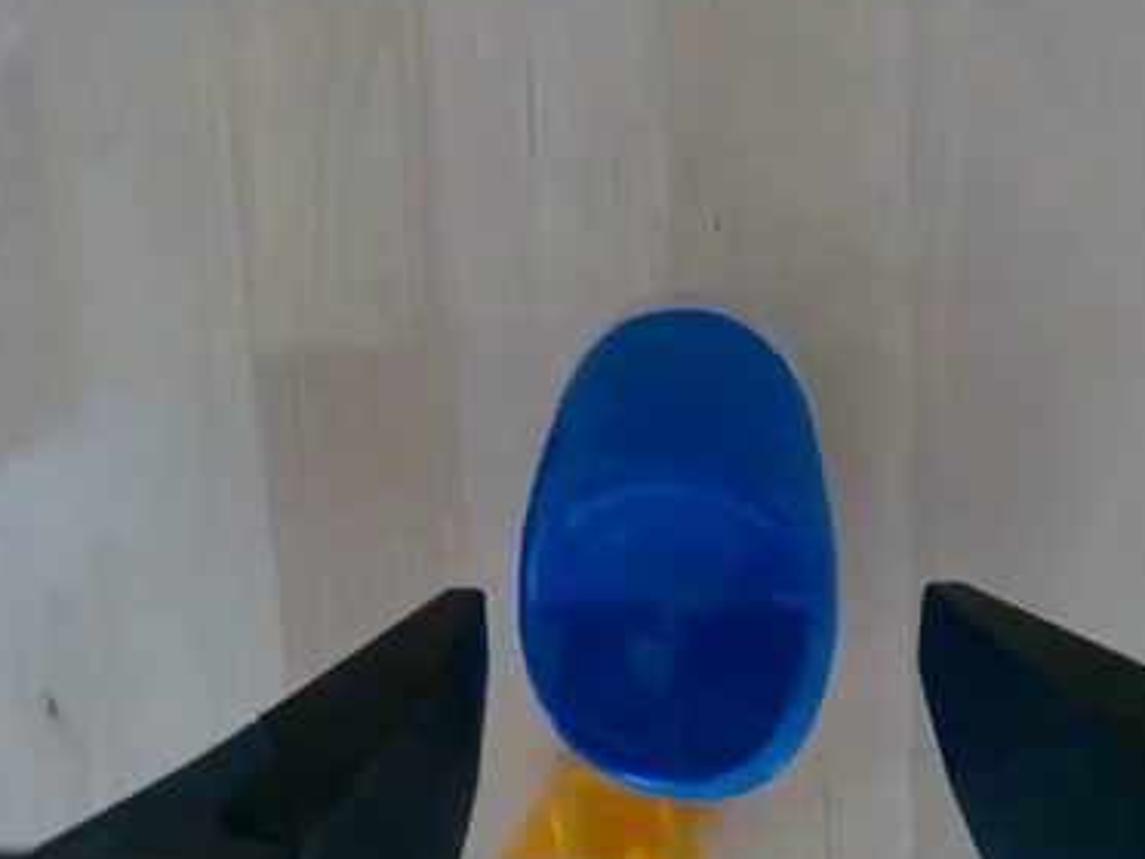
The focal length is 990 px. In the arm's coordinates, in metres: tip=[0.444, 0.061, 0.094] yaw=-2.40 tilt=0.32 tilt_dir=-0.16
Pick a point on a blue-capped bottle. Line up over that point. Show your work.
Blue-capped bottle: at (678, 549)
Going straight down, the gripper lands at: (710, 630)
Error right in the picture ≈ -0.003 m
Error up in the picture ≈ 0.009 m
Picture right, in the arm's axes = (cos(yaw), sin(yaw)) = (cos(-2.40), sin(-2.40)) = (-0.737, -0.675)
Picture up, in the arm's axes = (-sin(yaw), cos(yaw)) = (0.675, -0.737)
Move = error right × picture right + error up × picture up = -0.003 × (-0.737, -0.675) + 0.009 × (0.675, -0.737) = (0.008, -0.005) m
Goal = tip + move = (0.444, 0.061) + (0.008, -0.005) = (0.452, 0.056) m
Length of the move = √(0.008² + (-0.005)²) = 0.009 m
Lined up before moving (within 0.02 m)? 0.009 < 0.02, so yes
